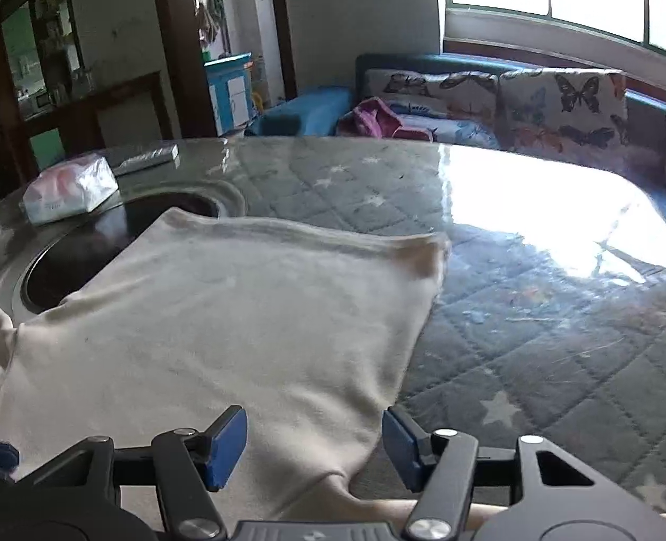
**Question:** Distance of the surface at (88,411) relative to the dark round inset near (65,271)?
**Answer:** Best guess: 231 millimetres.

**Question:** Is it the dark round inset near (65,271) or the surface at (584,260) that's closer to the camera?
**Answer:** The surface at (584,260) is nearer.

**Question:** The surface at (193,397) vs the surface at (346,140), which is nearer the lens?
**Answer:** The surface at (193,397).

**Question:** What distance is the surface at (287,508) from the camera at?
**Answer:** Close to 141 millimetres.

